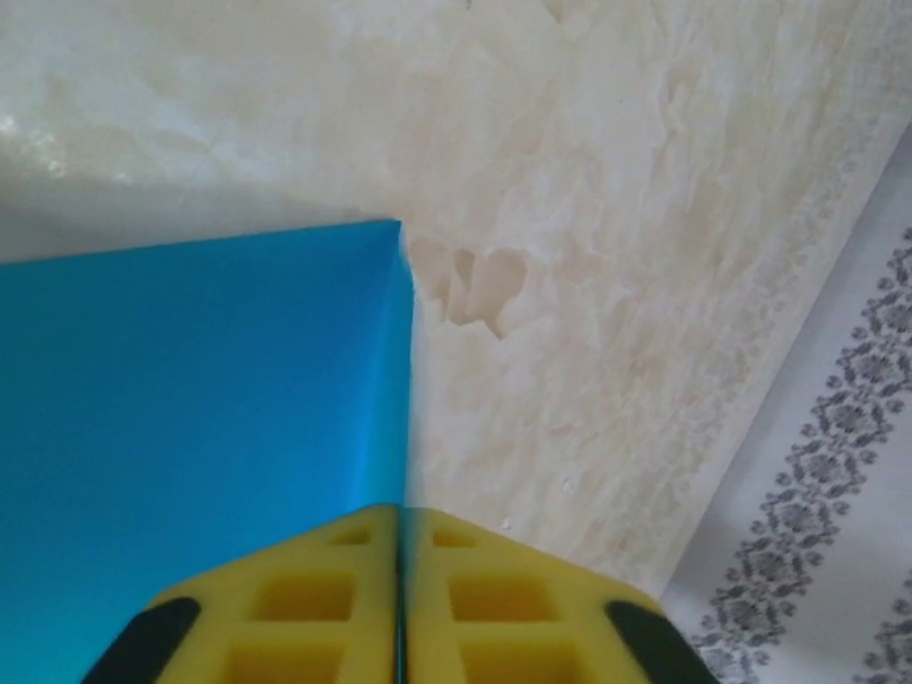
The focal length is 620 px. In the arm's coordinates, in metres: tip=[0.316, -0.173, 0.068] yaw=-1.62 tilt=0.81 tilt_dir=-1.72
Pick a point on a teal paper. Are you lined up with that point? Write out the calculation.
Teal paper: at (129, 420)
Going straight down, the gripper lands at: (215, 391)
Gap right in the image ≈ -0.017 m
Gap up in the image ≈ 0.003 m
Image right, in the arm's axes = (cos(yaw), sin(yaw)) = (cos(-1.62), sin(-1.62)) = (-0.049, -0.999)
Image up, in the arm's axes = (-sin(yaw), cos(yaw)) = (0.999, -0.049)
Move = gap right × image right + gap up × image up = -0.017 × (-0.049, -0.999) + 0.003 × (0.999, -0.049) = (0.004, 0.017) m
Target = tip + move = (0.316, -0.173) + (0.004, 0.017) = (0.320, -0.156) m
Length of the move = √(0.004² + 0.017²) = 0.017 m
Lined up (within 0.02 m)? 0.017 < 0.02, so yes
